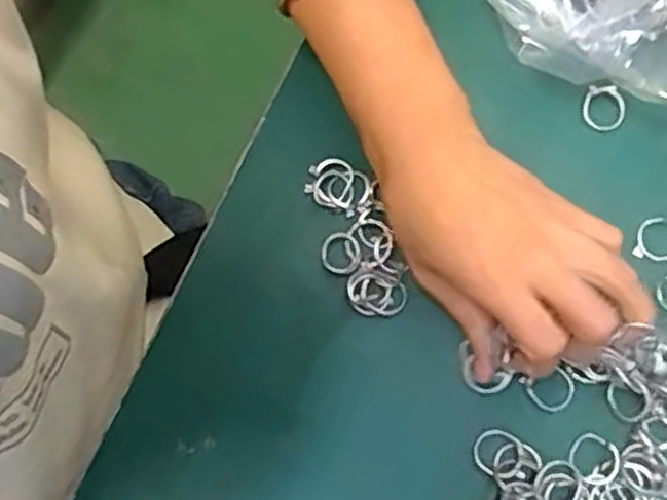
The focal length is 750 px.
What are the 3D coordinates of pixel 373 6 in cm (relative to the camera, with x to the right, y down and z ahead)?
(1.8, -10.9, 33.5)

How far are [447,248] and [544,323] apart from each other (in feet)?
0.17

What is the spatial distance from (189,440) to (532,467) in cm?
15.9

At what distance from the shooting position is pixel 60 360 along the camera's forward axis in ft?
0.94

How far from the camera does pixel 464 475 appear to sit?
0.35 m

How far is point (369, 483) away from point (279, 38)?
1079 millimetres

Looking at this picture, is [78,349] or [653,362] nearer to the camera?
[78,349]

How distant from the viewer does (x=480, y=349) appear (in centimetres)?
34.3

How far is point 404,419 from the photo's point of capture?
1.183 feet

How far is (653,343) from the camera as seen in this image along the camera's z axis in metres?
0.34

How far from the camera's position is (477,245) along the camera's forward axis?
31.4 centimetres

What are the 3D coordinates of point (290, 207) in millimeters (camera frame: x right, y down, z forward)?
(-22, -22, 386)

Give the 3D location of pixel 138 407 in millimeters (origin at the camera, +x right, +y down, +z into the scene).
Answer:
(-93, 75, 360)

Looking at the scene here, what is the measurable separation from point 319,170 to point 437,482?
16.1 centimetres

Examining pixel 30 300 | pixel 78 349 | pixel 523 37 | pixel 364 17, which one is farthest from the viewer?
pixel 523 37

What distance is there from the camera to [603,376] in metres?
0.35

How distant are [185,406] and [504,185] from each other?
0.18 metres

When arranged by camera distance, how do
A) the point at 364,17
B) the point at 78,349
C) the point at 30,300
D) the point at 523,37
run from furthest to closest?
the point at 523,37 > the point at 364,17 > the point at 78,349 > the point at 30,300

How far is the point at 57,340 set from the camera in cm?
27.7

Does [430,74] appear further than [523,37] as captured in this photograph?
No

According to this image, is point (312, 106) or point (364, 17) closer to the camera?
point (364, 17)

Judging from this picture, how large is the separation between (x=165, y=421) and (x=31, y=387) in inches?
3.93

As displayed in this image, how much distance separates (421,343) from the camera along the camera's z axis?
368 millimetres
